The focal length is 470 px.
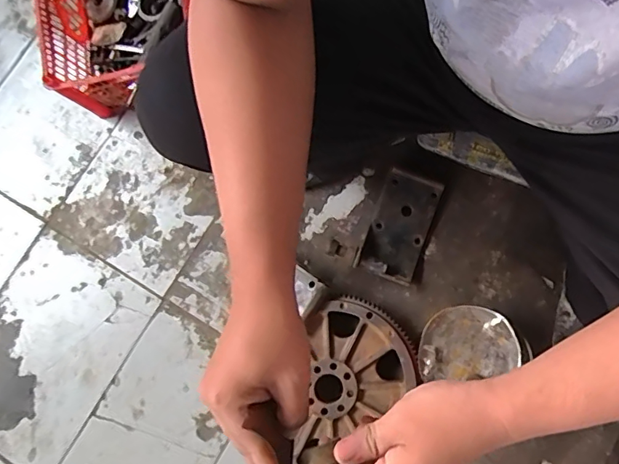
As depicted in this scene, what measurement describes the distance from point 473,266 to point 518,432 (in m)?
0.541

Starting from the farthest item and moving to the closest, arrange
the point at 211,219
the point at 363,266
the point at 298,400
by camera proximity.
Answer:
the point at 211,219 → the point at 363,266 → the point at 298,400

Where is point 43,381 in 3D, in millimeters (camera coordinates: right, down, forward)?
(-466, 273, 963)

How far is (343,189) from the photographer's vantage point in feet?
2.932

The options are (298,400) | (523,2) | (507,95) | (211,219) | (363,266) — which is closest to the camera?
(523,2)

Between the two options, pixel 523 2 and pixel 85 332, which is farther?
pixel 85 332

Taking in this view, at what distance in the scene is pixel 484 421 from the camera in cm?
30.5

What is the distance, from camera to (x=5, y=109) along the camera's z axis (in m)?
1.045

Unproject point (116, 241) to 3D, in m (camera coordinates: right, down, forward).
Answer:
(-0.354, 0.018, 0.984)

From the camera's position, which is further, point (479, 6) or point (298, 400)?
point (298, 400)

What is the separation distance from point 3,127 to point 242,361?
2.980 ft

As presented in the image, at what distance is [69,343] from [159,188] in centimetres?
33.1

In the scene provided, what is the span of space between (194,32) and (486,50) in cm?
22.8

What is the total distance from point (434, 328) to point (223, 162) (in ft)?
1.471

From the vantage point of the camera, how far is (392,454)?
13.18 inches

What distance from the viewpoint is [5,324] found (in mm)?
1003

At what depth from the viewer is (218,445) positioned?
0.876 metres

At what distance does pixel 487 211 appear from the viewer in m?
0.817

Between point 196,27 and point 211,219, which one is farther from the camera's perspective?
point 211,219

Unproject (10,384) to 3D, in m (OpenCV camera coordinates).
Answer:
(-0.521, 0.276, 0.965)

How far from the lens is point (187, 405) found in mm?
896

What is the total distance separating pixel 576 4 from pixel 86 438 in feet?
3.338

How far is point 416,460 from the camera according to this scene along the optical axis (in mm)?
316
